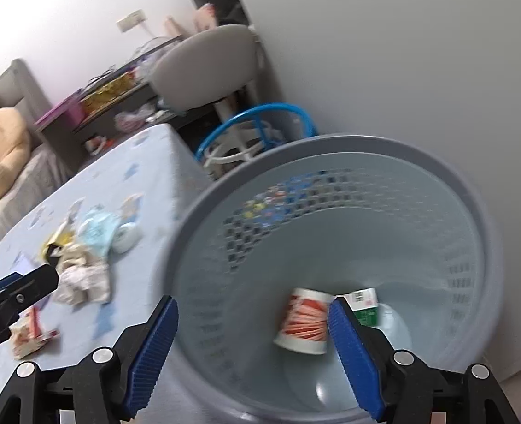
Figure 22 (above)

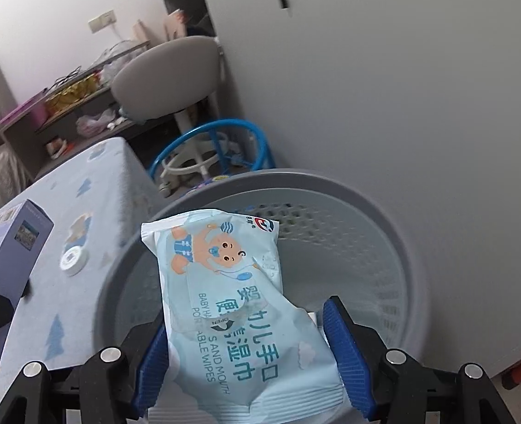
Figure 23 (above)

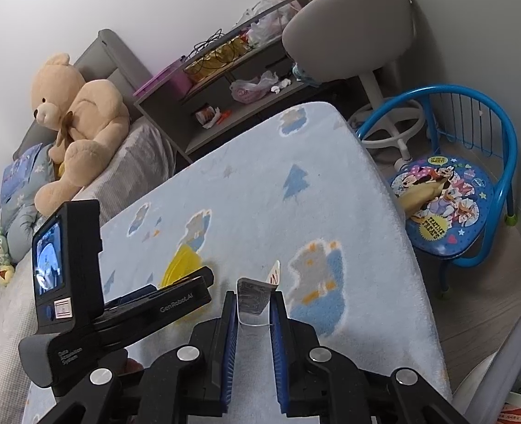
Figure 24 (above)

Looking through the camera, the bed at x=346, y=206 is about 246mm away.
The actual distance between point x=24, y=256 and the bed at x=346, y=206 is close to 1876mm.
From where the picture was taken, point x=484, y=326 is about 419mm away.
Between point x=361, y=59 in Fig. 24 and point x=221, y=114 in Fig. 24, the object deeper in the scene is point x=221, y=114 in Fig. 24.
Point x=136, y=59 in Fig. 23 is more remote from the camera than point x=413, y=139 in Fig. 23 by 377mm.
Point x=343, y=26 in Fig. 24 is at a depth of 525mm.
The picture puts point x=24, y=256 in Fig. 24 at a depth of 1291mm.
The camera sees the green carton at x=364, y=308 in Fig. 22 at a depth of 361mm.
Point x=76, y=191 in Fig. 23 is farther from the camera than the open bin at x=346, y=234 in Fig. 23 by 168mm.
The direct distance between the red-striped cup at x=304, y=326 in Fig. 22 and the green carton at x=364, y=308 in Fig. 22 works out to 95mm.
